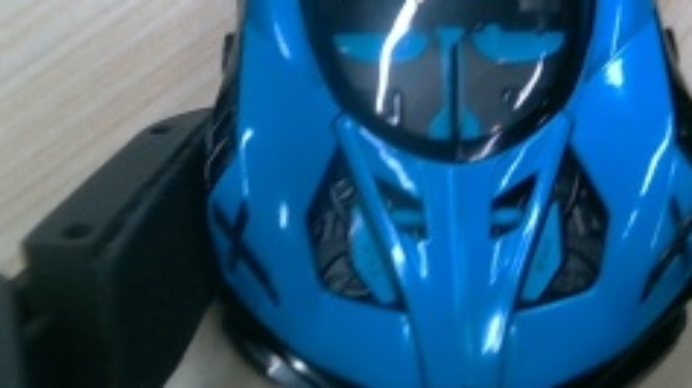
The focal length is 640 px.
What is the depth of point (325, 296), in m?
0.07
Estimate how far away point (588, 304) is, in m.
0.08
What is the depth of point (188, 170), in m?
0.08
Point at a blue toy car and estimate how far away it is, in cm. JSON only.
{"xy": [459, 202], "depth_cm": 7.5}
